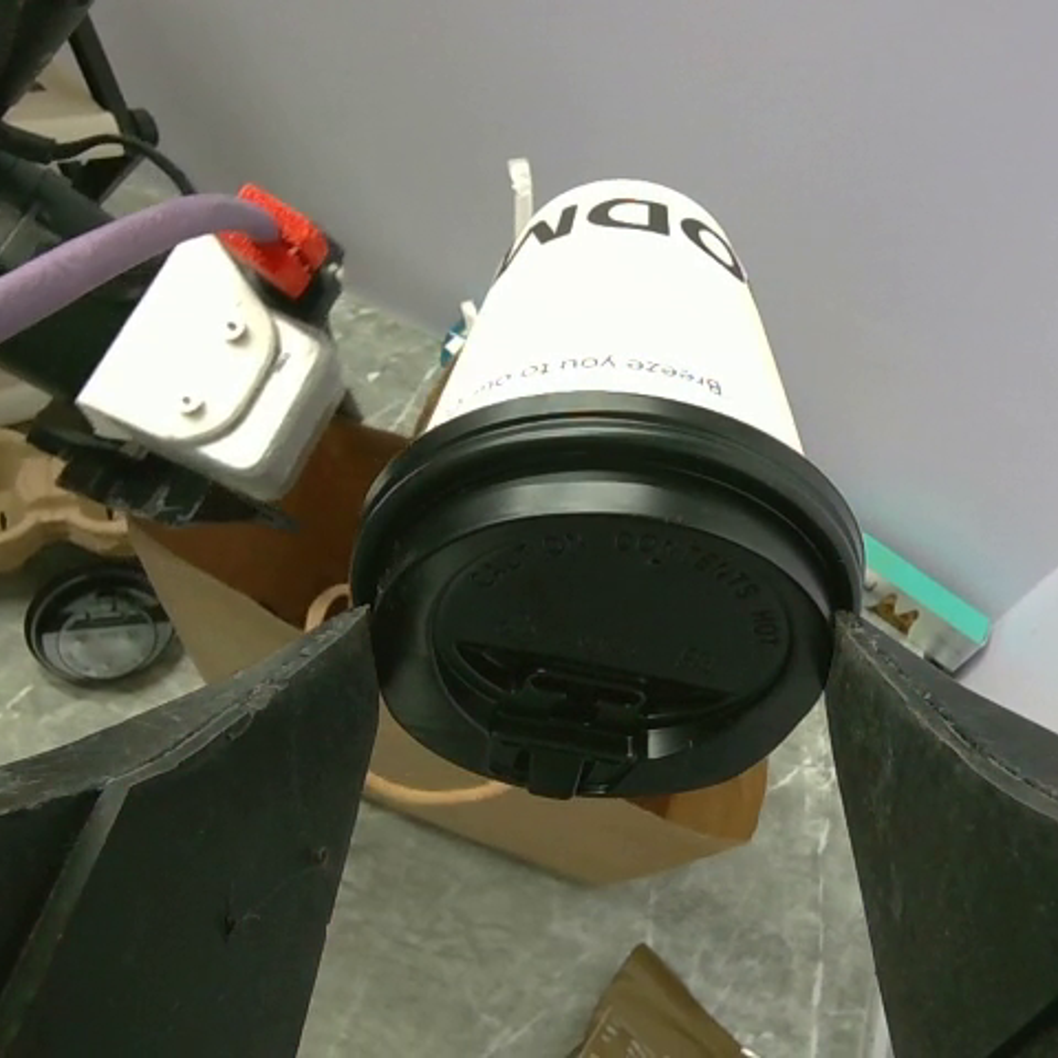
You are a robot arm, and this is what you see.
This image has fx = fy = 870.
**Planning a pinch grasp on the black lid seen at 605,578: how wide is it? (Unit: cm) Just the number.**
8.3

